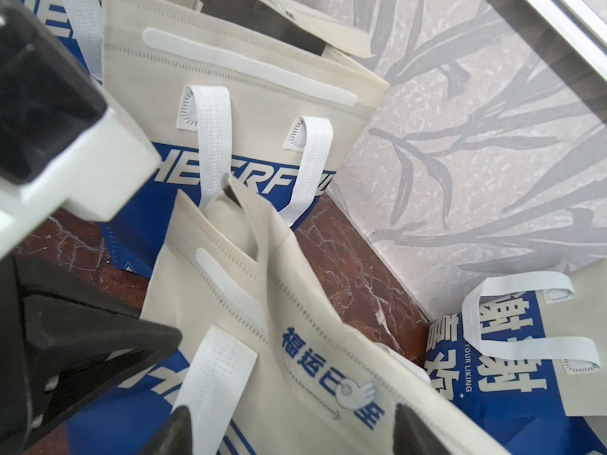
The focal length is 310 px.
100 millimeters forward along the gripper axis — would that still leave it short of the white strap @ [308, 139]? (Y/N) Y
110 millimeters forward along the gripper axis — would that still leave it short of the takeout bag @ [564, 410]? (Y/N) Y
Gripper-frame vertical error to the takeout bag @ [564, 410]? down 18.4 centimeters
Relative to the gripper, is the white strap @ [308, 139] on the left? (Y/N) N
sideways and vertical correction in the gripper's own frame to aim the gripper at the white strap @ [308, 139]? right 1.1 centimeters / up 4.9 centimeters
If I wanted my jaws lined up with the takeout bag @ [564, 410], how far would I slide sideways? right 26.6 centimeters
